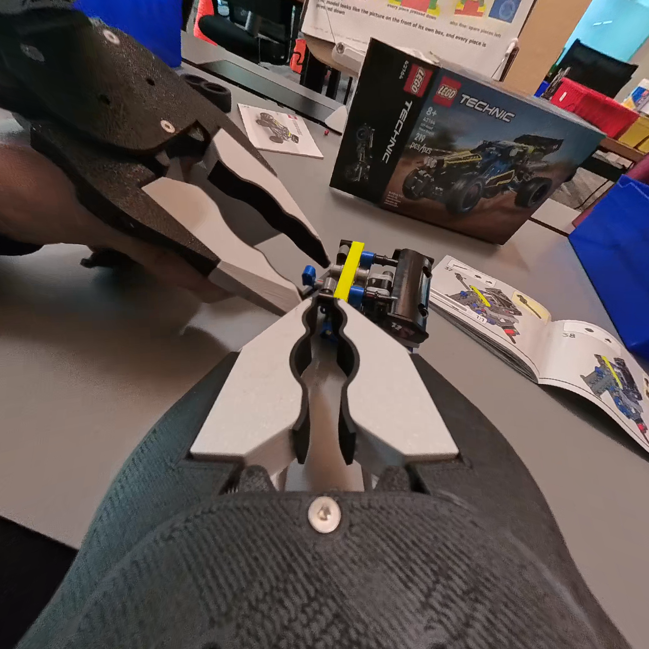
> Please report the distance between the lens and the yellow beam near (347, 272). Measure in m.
0.166 m
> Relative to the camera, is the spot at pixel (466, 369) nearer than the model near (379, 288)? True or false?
false
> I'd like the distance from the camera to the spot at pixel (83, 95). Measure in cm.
10.3 cm
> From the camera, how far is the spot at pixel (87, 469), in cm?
12.8 cm
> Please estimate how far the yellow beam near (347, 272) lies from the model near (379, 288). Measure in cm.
2.2 cm
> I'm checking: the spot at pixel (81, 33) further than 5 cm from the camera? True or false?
true
